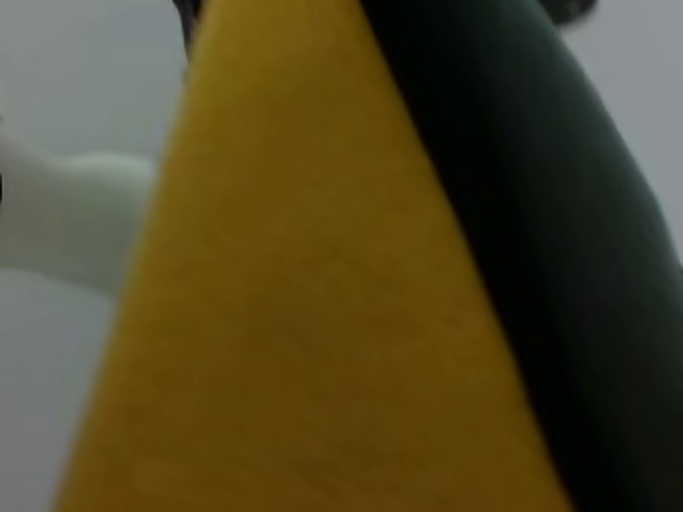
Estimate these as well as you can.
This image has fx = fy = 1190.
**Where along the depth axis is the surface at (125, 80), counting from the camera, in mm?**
722 mm.

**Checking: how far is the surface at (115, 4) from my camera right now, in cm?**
72.0 cm.

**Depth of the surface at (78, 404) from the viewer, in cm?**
73.6 cm.

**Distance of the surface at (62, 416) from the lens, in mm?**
737 mm.

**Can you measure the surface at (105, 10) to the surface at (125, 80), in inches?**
1.7 in.

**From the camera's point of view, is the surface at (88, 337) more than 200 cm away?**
Nope.

